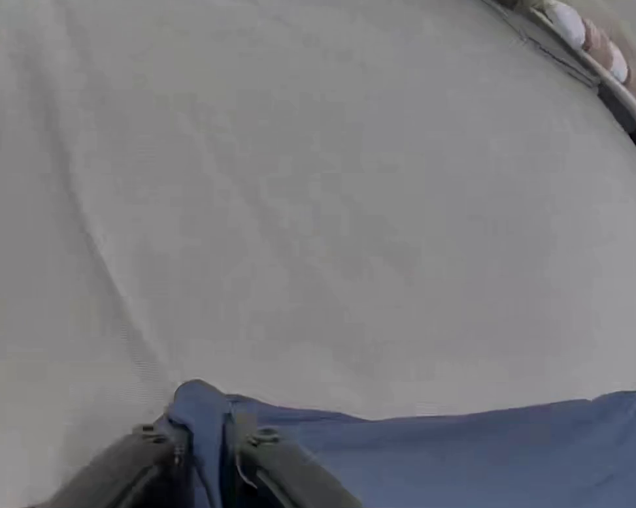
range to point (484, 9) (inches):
30.1
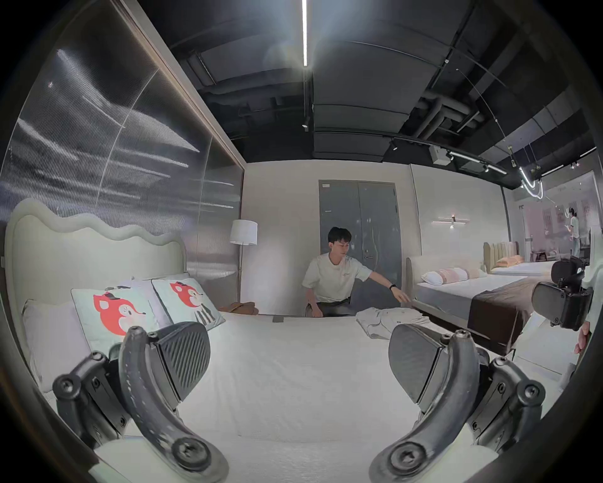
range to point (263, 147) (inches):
125.0
